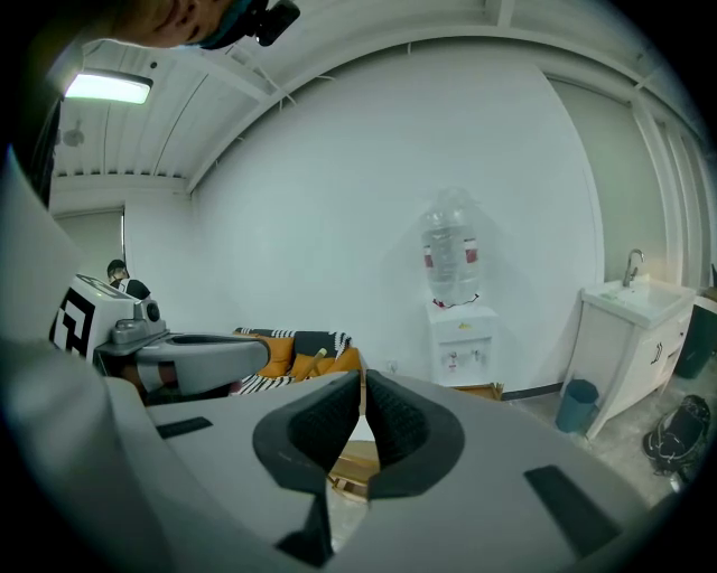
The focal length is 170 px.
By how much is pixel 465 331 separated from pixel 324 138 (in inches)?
59.76

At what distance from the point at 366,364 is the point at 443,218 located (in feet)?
3.615

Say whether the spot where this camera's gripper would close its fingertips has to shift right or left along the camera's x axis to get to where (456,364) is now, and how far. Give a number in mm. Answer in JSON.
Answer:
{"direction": "right", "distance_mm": 474}

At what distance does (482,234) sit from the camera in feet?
2.546

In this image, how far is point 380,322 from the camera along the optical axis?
1.123 m

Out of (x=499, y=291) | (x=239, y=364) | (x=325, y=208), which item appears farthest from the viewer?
(x=325, y=208)

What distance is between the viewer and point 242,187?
1.375 m

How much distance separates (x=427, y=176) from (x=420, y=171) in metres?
0.048

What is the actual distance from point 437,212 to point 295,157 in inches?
47.20

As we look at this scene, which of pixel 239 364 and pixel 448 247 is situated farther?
pixel 448 247

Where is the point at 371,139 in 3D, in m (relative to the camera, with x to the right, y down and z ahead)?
(0.073, -0.967, 0.879)

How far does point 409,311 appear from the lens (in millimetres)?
1031

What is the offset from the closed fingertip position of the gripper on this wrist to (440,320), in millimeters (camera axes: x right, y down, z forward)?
(358, 83, 582)

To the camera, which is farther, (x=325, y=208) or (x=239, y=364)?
(x=325, y=208)

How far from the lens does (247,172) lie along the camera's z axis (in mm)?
1321

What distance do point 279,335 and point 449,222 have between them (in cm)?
154.8

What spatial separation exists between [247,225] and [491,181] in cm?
196.8

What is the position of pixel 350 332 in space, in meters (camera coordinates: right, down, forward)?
(-0.074, 0.325, 1.232)

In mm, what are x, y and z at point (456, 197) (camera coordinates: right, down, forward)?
(412, -393, 615)

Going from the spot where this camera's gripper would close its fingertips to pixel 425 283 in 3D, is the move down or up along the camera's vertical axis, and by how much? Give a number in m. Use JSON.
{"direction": "up", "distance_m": 0.086}

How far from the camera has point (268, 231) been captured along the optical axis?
4.374 feet

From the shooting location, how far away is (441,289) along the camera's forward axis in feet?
2.370

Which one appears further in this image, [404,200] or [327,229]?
[327,229]

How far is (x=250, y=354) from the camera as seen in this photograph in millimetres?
116

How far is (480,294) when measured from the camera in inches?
29.41

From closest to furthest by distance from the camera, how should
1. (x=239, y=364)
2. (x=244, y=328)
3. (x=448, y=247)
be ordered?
(x=239, y=364) → (x=448, y=247) → (x=244, y=328)

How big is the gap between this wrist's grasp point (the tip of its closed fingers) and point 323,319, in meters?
1.234
